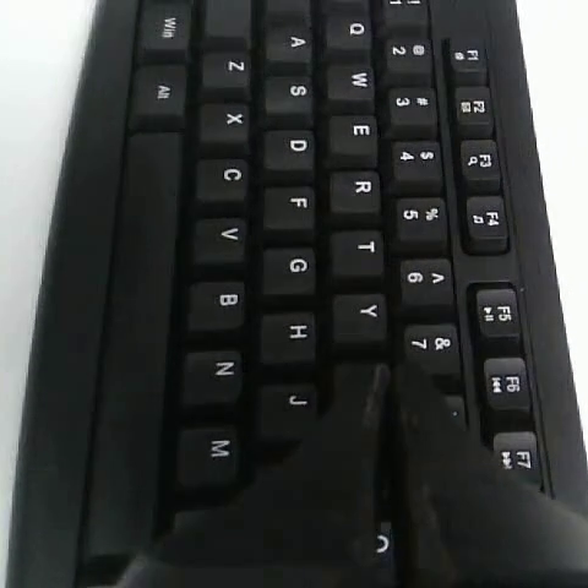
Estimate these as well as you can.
Aligning the claw with the key seen at 158,86 in the gripper's own frame takes 67mm left and 61mm up.
To touch the keyboard seen at 300,199, the robot must shift its gripper 24mm left, 32mm up and 68mm forward.
Only counting the approach direction, the key seen at 158,86 is forward of the fingertip plane by 91mm.
